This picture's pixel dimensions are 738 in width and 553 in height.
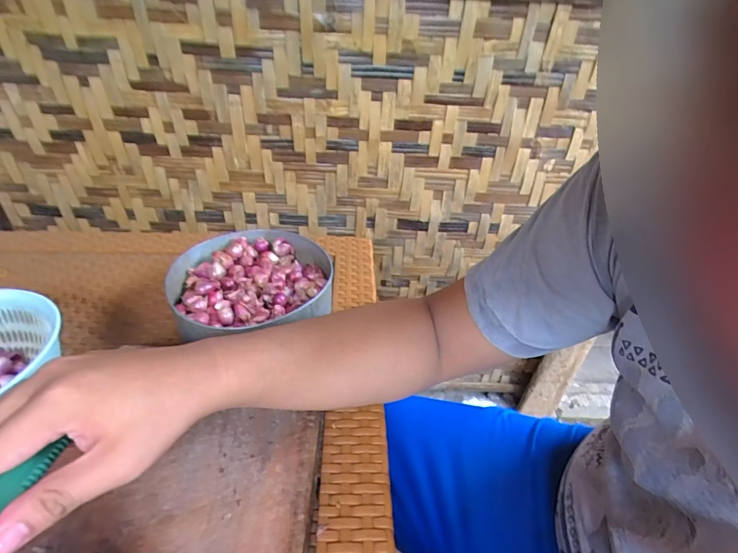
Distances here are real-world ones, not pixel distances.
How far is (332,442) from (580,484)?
0.234 meters

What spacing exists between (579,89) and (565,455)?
578 millimetres

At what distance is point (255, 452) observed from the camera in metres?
0.337

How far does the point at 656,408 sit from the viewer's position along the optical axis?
0.268 meters

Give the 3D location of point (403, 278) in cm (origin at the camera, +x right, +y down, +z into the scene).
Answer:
(7.6, 0.5, 89.1)

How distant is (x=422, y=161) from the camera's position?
735 mm

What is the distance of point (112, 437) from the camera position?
0.231 meters

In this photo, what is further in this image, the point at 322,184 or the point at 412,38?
the point at 322,184

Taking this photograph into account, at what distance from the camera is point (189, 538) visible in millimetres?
288

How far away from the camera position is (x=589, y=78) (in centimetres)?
66.1

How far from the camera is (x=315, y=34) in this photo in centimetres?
59.8

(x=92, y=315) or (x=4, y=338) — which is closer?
(x=4, y=338)

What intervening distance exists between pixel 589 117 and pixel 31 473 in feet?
2.767

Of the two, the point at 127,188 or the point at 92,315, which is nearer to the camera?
the point at 92,315

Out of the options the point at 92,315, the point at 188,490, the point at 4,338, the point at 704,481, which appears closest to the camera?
the point at 704,481

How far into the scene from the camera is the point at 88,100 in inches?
26.41

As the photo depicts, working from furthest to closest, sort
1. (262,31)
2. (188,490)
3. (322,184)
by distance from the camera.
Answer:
(322,184), (262,31), (188,490)

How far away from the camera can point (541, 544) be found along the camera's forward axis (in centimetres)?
39.4

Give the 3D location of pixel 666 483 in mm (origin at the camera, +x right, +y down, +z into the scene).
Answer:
(188, 131, 251)

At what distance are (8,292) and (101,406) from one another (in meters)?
0.274

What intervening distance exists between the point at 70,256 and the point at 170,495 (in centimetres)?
46.7

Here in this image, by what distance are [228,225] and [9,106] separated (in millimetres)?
407

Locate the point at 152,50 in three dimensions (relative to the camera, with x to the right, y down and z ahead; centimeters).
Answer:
(-34.1, -35.6, 62.7)
